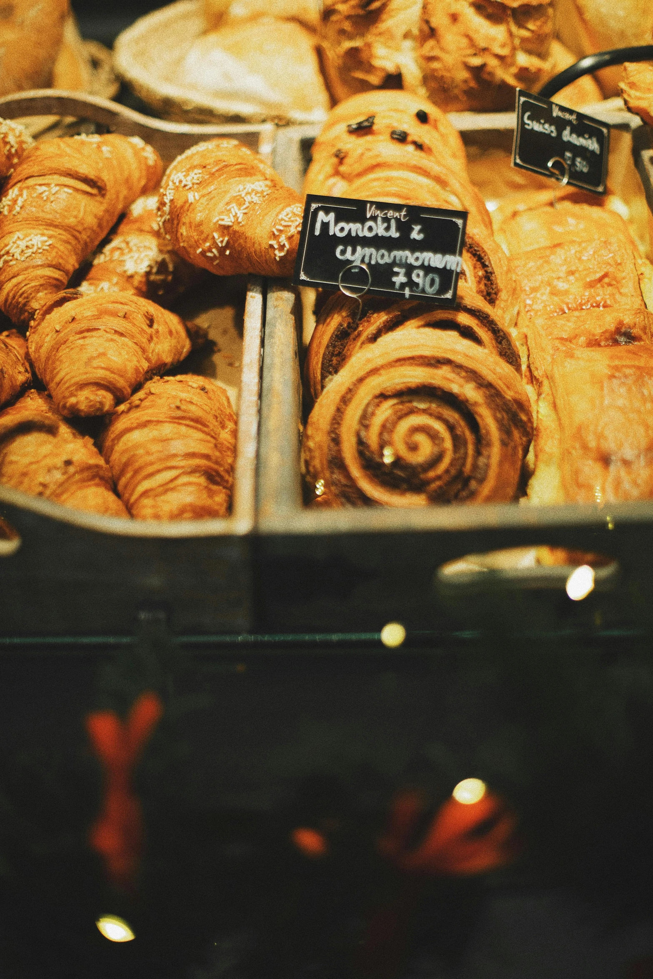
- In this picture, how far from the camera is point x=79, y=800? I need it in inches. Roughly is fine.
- 15 in or so.
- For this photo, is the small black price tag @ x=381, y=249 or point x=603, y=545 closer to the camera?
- Point x=603, y=545.
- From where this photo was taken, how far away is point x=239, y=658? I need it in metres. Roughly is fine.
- 0.40 m from the camera.
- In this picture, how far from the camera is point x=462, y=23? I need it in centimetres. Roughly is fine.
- Close to 65 cm.
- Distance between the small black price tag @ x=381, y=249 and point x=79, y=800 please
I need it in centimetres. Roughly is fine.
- approx 30 cm
